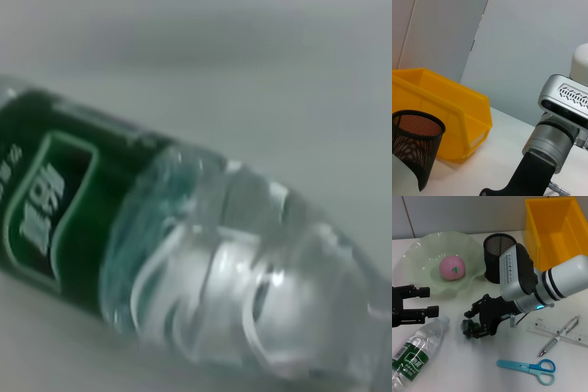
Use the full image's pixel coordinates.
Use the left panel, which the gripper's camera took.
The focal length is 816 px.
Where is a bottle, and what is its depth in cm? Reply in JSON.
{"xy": [181, 241], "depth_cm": 22.3}
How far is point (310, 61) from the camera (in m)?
0.38
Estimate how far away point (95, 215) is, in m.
0.23
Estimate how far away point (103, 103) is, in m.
0.35
